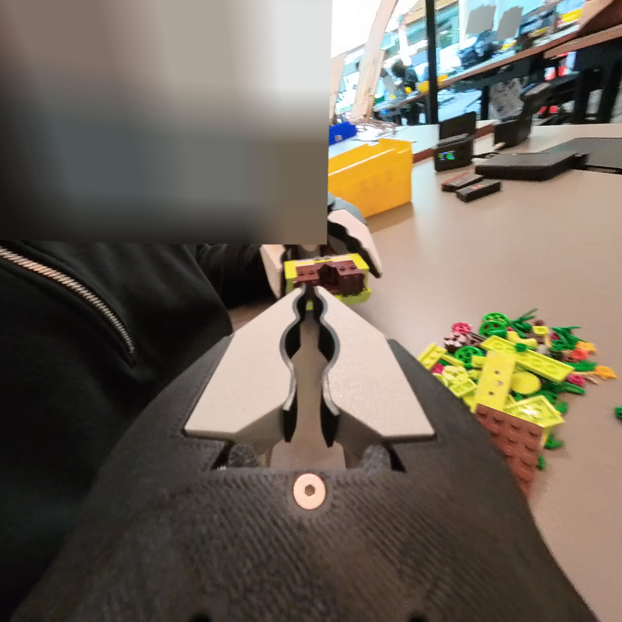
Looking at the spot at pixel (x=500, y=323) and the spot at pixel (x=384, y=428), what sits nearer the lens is the spot at pixel (x=384, y=428).
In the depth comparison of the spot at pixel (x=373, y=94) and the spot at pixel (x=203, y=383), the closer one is the spot at pixel (x=203, y=383).
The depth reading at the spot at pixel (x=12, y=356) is 5.6 inches.
